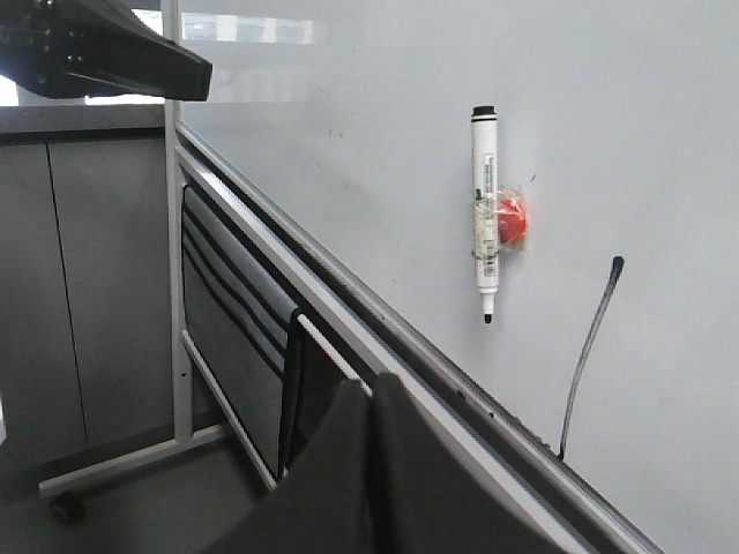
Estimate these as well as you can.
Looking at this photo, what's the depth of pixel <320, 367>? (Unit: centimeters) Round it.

It's about 66 centimeters away.

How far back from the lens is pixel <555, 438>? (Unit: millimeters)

It's 363 millimeters away.

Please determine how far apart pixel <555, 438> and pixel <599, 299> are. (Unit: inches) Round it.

4 inches

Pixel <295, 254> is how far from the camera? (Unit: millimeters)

Somewhere near 641 millimeters.

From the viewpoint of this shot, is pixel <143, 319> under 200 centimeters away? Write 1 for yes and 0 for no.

1

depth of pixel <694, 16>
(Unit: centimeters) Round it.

Close to 25 centimeters.

